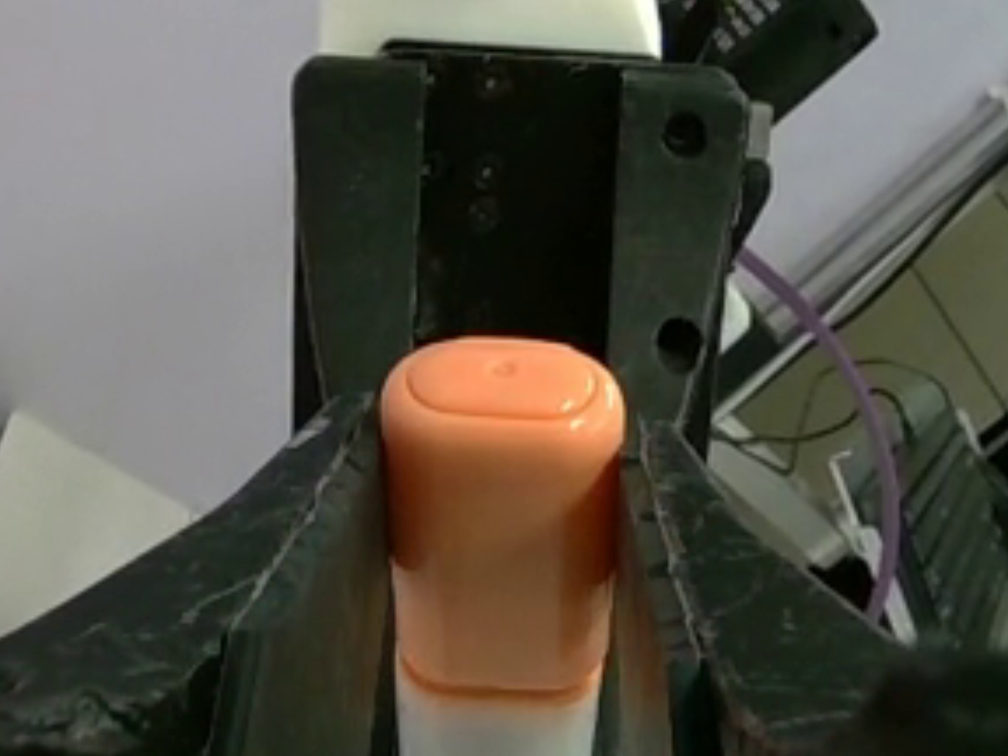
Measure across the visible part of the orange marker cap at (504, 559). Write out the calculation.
Real size ≈ 3.7 cm
Opposite edges: (504, 341), (504, 691)
Size in pixels = 691 − 341 = 350 px
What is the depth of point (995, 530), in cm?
98.9
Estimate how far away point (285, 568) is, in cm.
9.7
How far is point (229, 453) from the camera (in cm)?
86.9
